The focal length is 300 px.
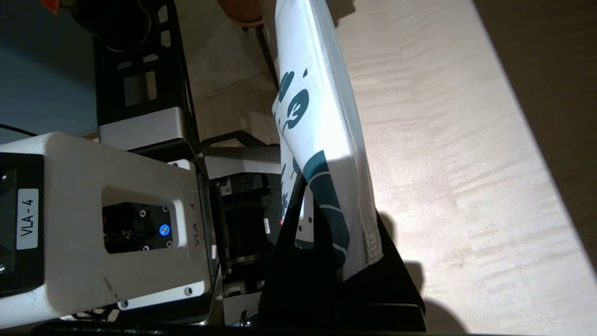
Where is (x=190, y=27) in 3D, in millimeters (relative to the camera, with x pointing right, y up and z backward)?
(-524, 668, -1417)

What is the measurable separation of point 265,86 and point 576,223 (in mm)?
1132

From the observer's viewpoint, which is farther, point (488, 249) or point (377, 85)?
point (377, 85)

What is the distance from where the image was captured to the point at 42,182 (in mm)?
211

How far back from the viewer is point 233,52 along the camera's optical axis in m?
1.323

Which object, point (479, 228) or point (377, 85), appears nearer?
point (479, 228)

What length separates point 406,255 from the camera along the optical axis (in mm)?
269

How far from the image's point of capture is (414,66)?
301mm

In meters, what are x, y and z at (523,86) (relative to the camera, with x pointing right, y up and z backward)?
(0.208, 0.076, -0.277)

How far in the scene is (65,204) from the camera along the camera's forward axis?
0.225 metres

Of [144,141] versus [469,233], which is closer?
[469,233]

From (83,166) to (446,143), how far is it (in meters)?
0.323

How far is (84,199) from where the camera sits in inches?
9.59

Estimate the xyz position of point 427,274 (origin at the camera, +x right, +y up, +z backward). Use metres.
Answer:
(0.112, -0.094, -0.263)

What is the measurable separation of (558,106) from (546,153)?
46mm

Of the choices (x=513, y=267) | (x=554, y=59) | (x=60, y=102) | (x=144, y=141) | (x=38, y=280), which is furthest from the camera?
(x=60, y=102)

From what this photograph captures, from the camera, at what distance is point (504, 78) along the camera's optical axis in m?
0.282

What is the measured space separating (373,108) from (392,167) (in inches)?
2.45

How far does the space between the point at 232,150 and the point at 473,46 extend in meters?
0.739

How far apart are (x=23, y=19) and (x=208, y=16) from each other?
29.45 inches

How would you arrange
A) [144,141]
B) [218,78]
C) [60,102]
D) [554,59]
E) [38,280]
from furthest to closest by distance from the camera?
[218,78], [60,102], [144,141], [554,59], [38,280]

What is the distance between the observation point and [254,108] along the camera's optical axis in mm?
1236

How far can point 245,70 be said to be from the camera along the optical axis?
1287 mm
